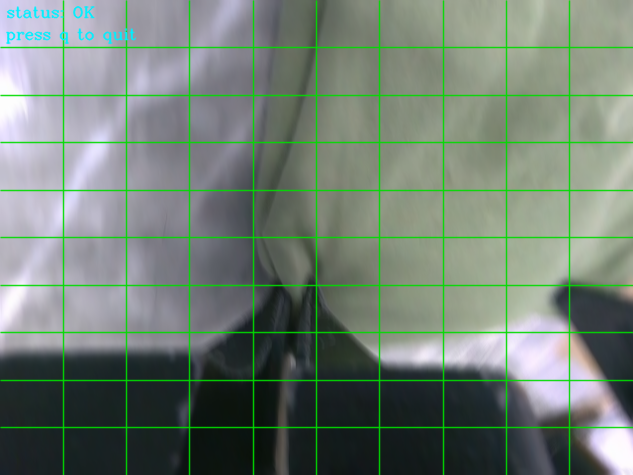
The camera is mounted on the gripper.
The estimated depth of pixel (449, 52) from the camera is 5 in.
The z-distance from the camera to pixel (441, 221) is 6 in.
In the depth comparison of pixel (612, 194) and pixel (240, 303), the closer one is pixel (240, 303).
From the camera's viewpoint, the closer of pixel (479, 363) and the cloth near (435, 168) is the cloth near (435, 168).
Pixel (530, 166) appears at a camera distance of 7 in.
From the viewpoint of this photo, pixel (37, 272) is 4 in away.
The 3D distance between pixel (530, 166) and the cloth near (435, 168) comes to 2 in.
